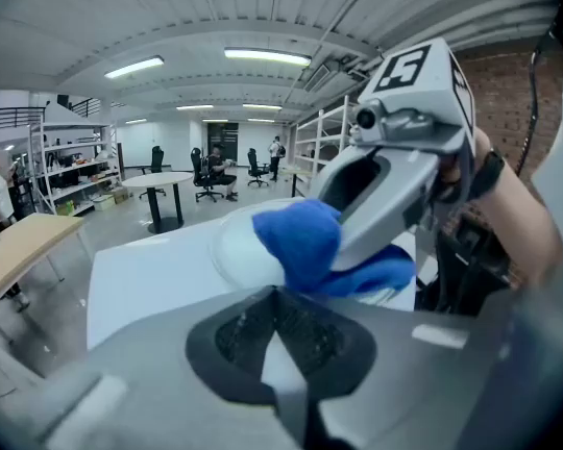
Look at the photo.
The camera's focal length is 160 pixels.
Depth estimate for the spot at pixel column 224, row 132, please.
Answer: Estimated at 482.1 cm.
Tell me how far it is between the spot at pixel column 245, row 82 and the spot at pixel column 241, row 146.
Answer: They're about 270.2 cm apart.
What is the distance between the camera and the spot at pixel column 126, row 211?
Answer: I'd estimate 222.3 cm.
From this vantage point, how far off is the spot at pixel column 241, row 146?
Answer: The depth is 515.1 cm.
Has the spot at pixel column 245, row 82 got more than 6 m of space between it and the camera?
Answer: no
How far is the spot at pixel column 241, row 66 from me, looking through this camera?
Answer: 207.0 cm, roughly.
